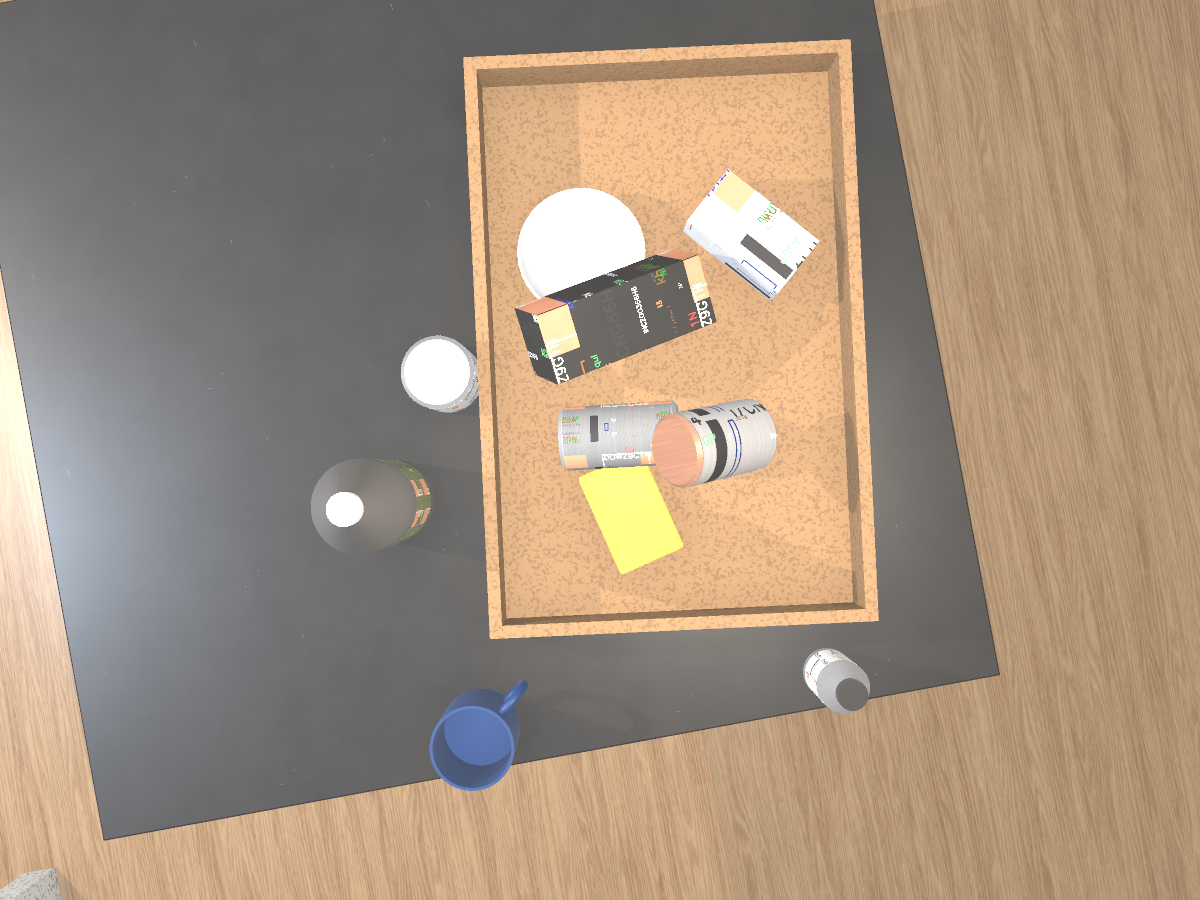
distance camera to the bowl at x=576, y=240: 1.55m.
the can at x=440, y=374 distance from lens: 1.44m.
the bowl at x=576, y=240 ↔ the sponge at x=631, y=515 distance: 0.30m.
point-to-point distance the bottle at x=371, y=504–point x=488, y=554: 0.23m.
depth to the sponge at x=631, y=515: 1.52m.
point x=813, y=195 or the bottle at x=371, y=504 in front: The bottle at x=371, y=504.
